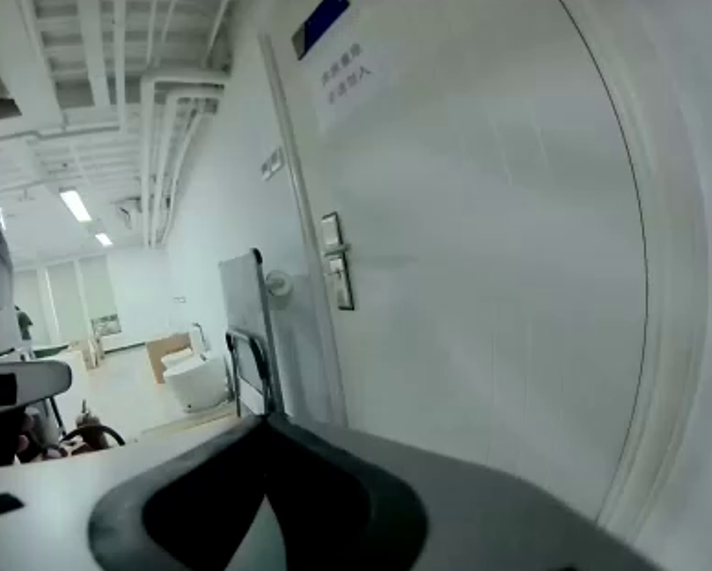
For the log: distance between pixel (x=186, y=204) and pixel (x=129, y=230)?
Options: 1.52 metres | 3.00 metres | 11.67 metres | 5.92 metres
Answer: 1.52 metres
Which one is more distant from the lens: pixel (x=57, y=303) or pixel (x=246, y=81)?
Options: pixel (x=57, y=303) | pixel (x=246, y=81)
Answer: pixel (x=57, y=303)
Please tell me whether pixel (x=129, y=230) or pixel (x=133, y=188) is farther from the camera.
Options: pixel (x=129, y=230) | pixel (x=133, y=188)
Answer: pixel (x=129, y=230)
which of pixel (x=246, y=360) and pixel (x=186, y=204) does the camera see from farther away
Options: pixel (x=246, y=360) | pixel (x=186, y=204)
Answer: pixel (x=186, y=204)
How far would I have to move to get from pixel (x=57, y=303) to pixel (x=307, y=118) in a straight line?
Options: 4.83 metres | 10.32 metres | 22.05 metres
Answer: 4.83 metres
What is the distance between pixel (x=246, y=81) and pixel (x=133, y=188), measured point to point?
Options: 1.51 metres | 2.55 metres | 0.89 metres | 4.30 metres
Answer: 2.55 metres
If I'm looking through this camera, how far away is pixel (x=307, y=118)?
Options: 0.88 metres | 1.52 metres | 2.65 metres | 4.60 metres
Answer: 0.88 metres
